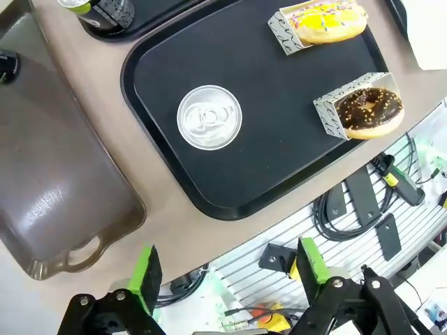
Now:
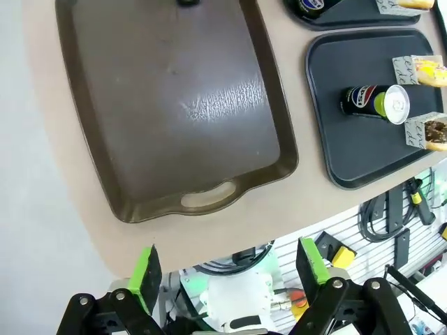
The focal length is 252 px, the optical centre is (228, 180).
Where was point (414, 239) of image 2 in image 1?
[403, 222]
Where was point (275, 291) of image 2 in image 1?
[226, 312]
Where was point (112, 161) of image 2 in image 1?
[14, 234]
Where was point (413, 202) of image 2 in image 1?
[388, 185]
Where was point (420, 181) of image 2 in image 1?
[392, 157]
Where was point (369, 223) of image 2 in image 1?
[327, 224]
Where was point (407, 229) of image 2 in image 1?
[390, 215]
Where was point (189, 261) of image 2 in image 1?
hidden
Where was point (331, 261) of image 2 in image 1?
[288, 272]
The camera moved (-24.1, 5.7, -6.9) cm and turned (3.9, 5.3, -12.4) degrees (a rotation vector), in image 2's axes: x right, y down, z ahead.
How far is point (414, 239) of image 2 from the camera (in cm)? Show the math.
In image 1: (403, 222)
Lens distortion: too large to triangulate
Depth by eye: about 69.3 cm
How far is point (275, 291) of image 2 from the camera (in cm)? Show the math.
In image 1: (226, 312)
Lens distortion: too large to triangulate
Depth by eye: about 58.6 cm
